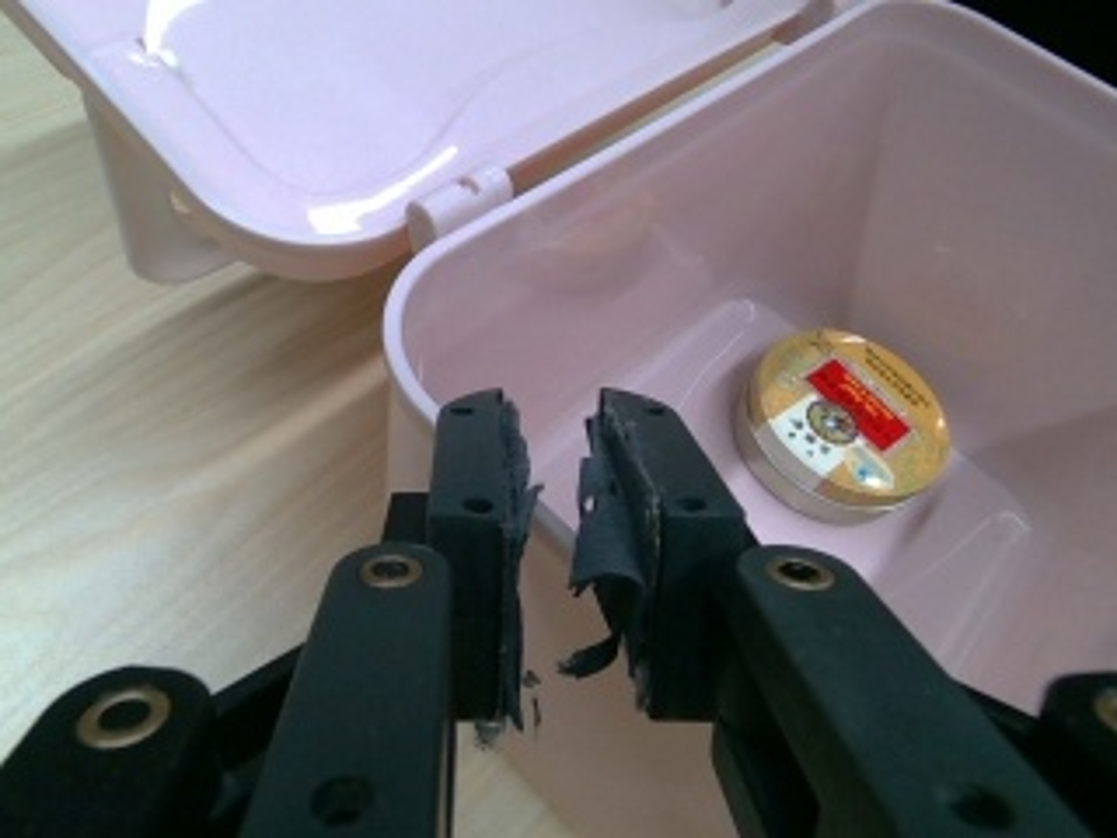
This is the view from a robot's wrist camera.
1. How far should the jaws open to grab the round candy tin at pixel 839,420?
2.6 in.
